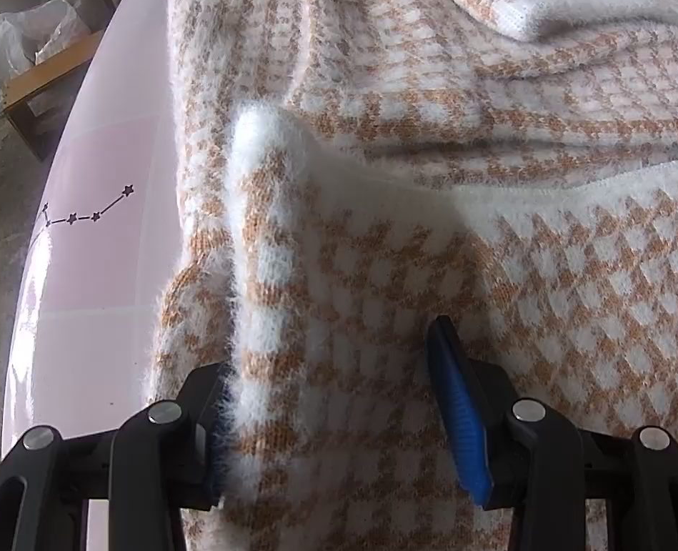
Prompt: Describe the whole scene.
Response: A fuzzy white-and-tan knitted item lies in folds on a glossy pale pink surface with a small star design. Two black gripper jaws with blue pads reach in from the bottom, on either side of a raised fold. Beyond the surface at the upper left are a brown box-like object and some whitish, crumpled plastic.

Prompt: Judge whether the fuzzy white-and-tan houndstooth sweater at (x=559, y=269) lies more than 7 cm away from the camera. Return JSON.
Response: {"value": true}

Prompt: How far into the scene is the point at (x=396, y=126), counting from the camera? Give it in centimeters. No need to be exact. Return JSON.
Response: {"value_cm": 13}

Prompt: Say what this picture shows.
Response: A black gripper with blue pads is positioned around a fold of fuzzy white-and-tan knitwear on a pale pink surface.

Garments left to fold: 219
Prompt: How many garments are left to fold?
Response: 219 garments

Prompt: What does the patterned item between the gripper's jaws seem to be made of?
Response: Fuzzy knitted fabric

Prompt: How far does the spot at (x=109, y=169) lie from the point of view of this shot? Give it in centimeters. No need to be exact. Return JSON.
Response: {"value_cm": 18}

